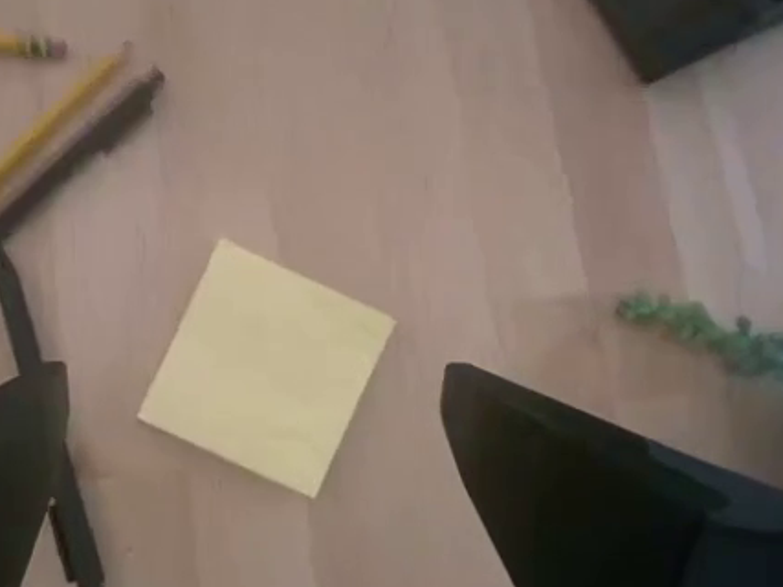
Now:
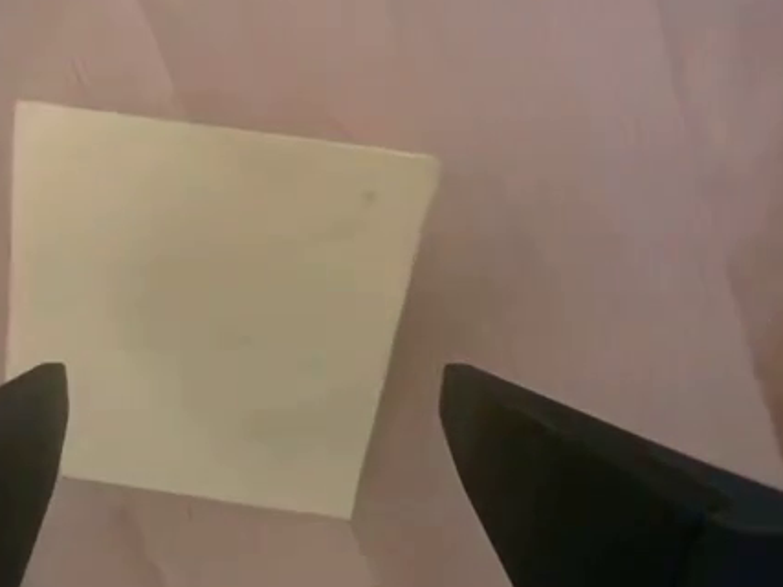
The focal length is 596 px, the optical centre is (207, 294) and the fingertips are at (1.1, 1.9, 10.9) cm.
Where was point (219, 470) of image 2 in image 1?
[253, 448]
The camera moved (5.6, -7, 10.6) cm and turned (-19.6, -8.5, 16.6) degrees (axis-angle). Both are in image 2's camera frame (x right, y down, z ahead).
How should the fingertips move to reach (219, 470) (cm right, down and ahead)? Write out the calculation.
Match in image 1: (253, 448)
Lens distortion: small
Without the rotation = (253, 448) rotated by (19.6, 8.5, -16.6) degrees = (354, 212)
Parallax in y = 212 − 470 = -258 px
Pixels from centre = 212 − 294 = -82 px
Depth = (focal length × move down − pixels from centre × move ahead) ÷ parallax = (596 × (-7) − (-82) × 10.6) ÷ (-258) = (-4172 − (-869.2)) ÷ (-258) = -3302.8 ÷ (-258) = 12.8 cm
Right of the camera = (x − centre x) × depth ÷ focal length = (219 − 207) × 12.8 ÷ 596 = 0.3 cm
Down from the camera = (y − centre y) × depth ÷ focal length = (470 − 294) × 12.8 ÷ 596 = 3.8 cm
From the fingertips = (right, down, depth) − fingertips = (0.3, 3.8, 12.8) − (1.1, 1.9, 10.9) = (-0.8, 1.9, 1.9) cm
Would the fingertips close on that exact spot? no
